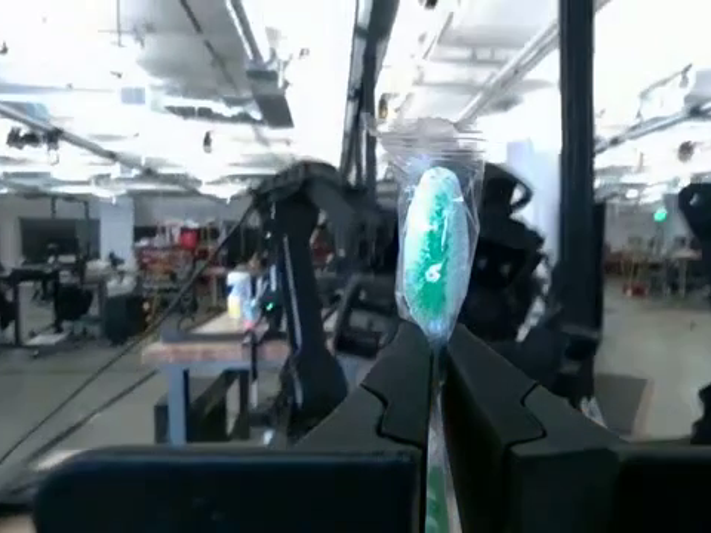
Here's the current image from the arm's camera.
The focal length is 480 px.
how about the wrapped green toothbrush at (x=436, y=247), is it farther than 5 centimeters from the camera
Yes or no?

yes

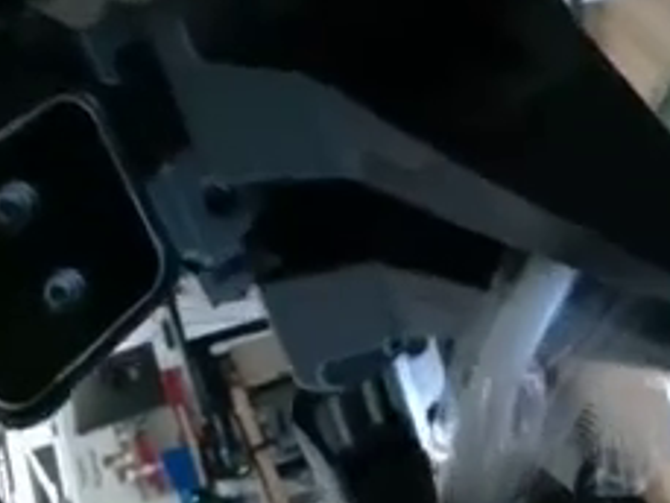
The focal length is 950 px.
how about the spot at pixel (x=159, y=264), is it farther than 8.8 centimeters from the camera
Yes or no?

yes

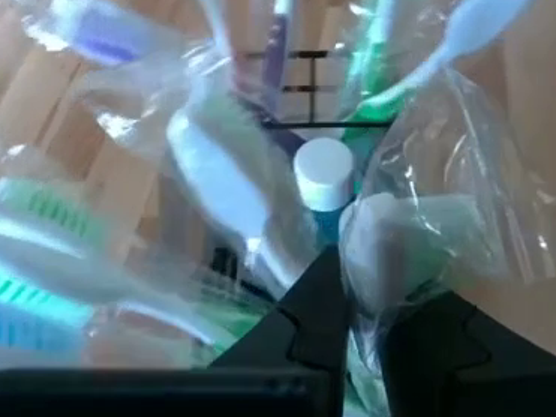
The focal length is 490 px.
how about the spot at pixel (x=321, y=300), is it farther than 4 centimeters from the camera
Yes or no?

yes

